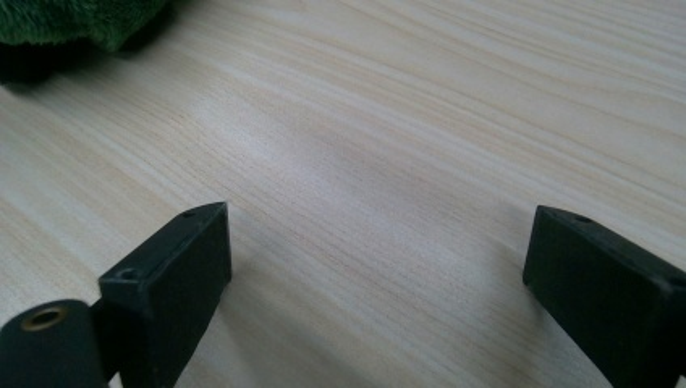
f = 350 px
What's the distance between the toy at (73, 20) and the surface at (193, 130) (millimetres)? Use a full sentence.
Measured point to point, the toy at (73, 20) and the surface at (193, 130) are 53 millimetres apart.
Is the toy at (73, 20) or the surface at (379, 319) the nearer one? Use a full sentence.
The nearer to the camera, of the toy at (73, 20) and the surface at (379, 319), is the surface at (379, 319).
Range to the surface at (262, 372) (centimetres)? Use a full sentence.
The surface at (262, 372) is at a depth of 8.9 centimetres.
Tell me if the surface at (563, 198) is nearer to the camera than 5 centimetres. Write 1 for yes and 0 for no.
0
